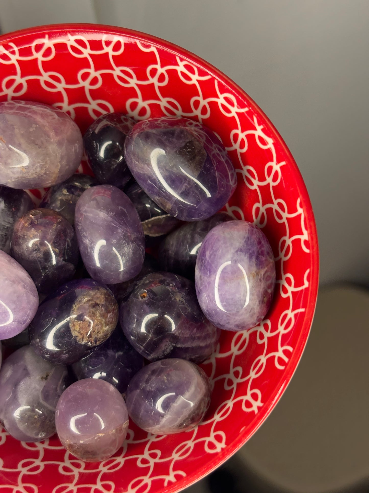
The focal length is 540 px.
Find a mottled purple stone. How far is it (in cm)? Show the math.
Position in the image: (181, 166)
Edges: (134, 127), (224, 203)
Size in pixels = √((224 - 134)² + (203 - 127)²) = 118 px
True size ≈ 3.1 cm
Depth = focal length · true size / size in pixels = 540 · 3.1 / 118 = 14.2 cm
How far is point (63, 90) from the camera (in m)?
0.149
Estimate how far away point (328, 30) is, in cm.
17.6
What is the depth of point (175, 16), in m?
0.176
